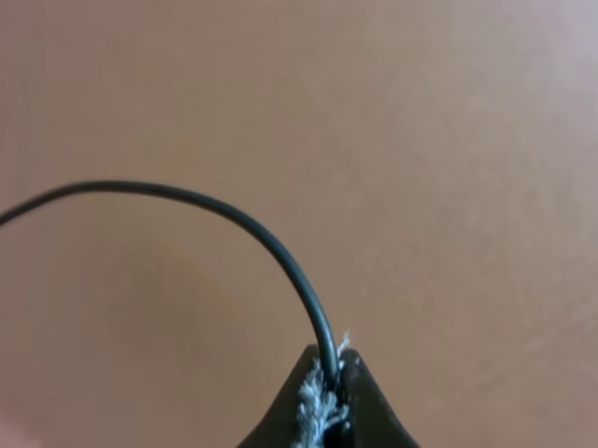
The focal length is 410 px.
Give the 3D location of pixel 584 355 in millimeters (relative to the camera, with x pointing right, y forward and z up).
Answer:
(250, 329, -115)

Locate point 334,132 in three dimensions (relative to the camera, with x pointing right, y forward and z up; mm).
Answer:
(30, 337, 76)

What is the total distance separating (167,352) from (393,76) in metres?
0.369

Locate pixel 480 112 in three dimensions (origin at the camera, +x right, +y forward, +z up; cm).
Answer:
(14.0, 30.0, 8.6)

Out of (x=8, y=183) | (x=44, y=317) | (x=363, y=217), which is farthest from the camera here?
(x=44, y=317)

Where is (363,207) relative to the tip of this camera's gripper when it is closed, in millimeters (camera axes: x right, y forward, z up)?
(48, 254, 49)

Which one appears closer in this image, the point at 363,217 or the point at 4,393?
the point at 363,217

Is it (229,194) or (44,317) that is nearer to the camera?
(229,194)

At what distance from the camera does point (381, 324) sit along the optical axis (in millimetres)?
376

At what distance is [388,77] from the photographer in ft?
1.026

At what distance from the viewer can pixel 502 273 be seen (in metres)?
0.329

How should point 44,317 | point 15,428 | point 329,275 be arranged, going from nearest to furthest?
point 329,275 < point 44,317 < point 15,428

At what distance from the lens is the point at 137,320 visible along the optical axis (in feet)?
1.499

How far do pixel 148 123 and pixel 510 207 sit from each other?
1.068 ft

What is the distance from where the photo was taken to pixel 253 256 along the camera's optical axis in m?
0.395

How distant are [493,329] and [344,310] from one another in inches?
5.37

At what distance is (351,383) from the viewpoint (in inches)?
2.86

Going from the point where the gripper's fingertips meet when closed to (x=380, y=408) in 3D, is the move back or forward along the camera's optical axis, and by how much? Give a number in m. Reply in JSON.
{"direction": "back", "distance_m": 0.031}

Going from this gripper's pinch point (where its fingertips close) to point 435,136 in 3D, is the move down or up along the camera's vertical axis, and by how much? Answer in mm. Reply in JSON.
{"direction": "up", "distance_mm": 104}

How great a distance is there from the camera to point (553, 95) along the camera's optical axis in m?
0.282

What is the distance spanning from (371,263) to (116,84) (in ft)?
0.928

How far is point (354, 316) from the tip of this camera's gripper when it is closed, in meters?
0.296

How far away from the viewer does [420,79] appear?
1.004 feet

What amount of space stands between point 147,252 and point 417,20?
32.9cm

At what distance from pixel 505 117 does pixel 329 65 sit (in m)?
0.143

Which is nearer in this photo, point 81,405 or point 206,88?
point 206,88

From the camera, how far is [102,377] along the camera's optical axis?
0.496 metres
